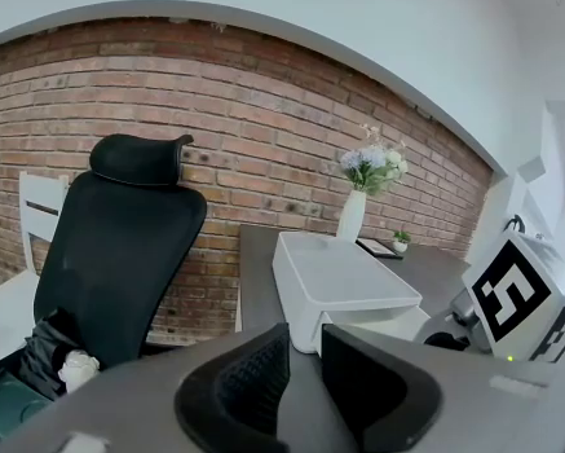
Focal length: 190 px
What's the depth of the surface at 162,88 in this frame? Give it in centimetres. Depth: 52.6 centimetres.
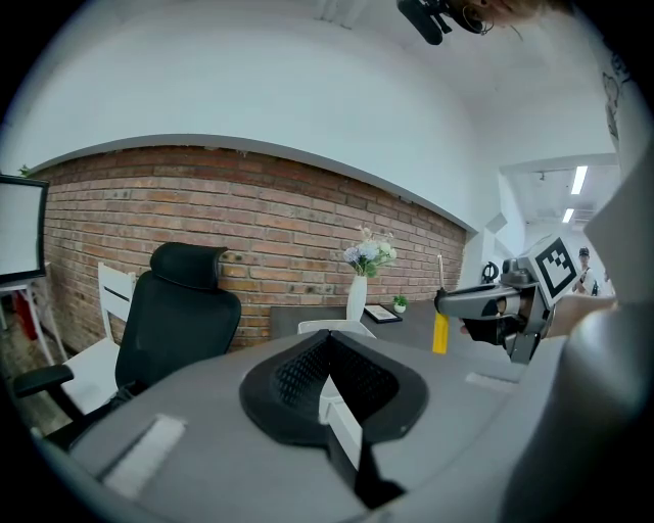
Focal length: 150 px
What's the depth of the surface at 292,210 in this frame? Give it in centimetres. Depth: 66.6 centimetres.
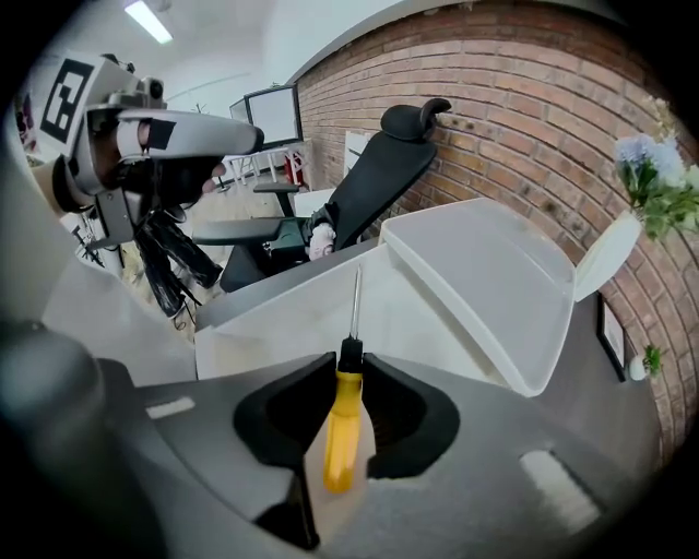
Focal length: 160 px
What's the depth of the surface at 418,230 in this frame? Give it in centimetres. Depth: 15.7 centimetres.
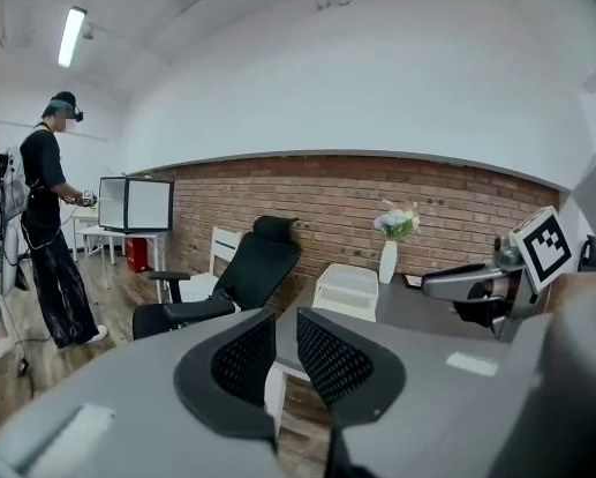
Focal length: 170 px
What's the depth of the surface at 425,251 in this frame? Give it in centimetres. Depth: 90.0 centimetres.
